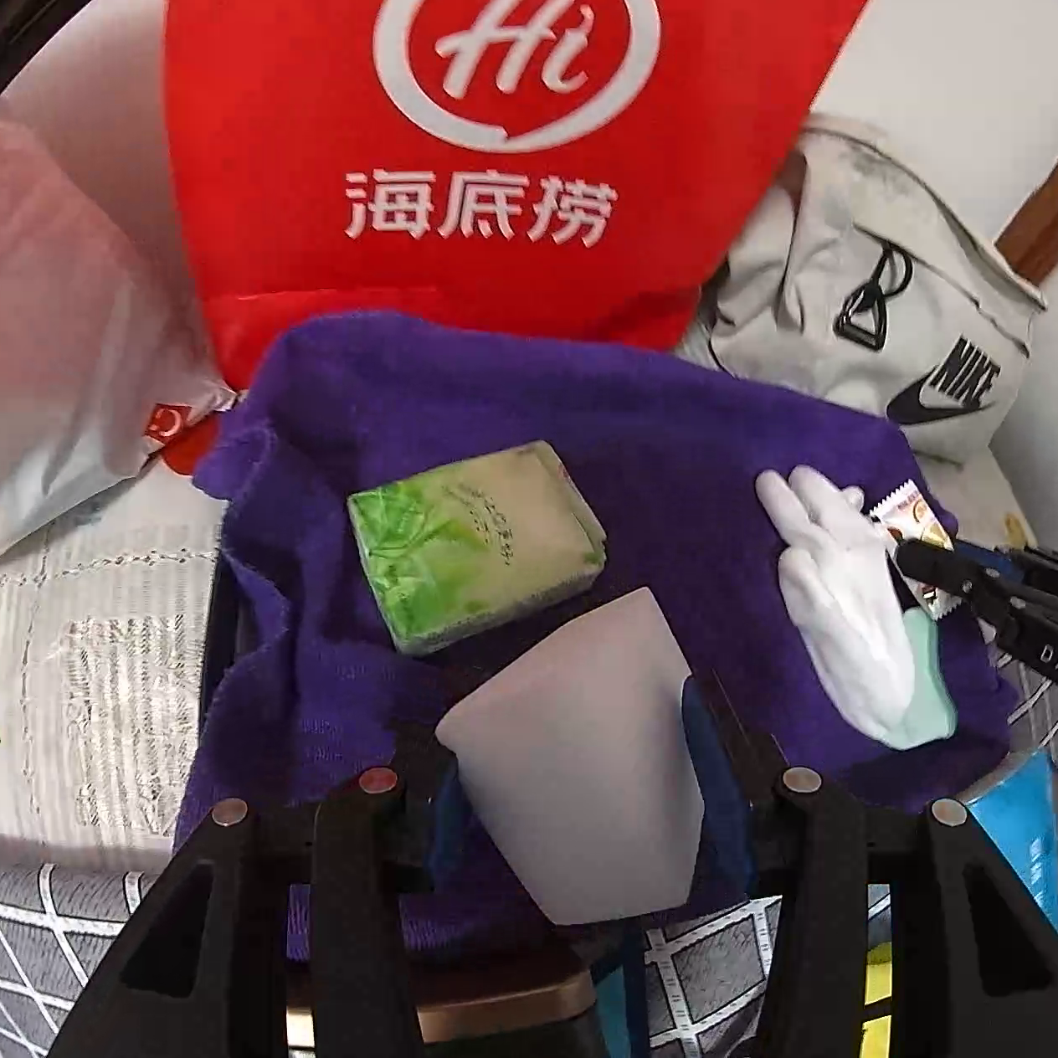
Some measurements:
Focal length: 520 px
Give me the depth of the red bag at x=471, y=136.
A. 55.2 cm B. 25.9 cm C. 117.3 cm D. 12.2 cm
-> D. 12.2 cm
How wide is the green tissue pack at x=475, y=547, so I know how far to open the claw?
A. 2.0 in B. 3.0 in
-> B. 3.0 in
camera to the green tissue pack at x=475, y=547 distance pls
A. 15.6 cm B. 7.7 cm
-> A. 15.6 cm
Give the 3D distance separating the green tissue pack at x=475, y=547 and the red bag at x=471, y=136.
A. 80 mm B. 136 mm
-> B. 136 mm
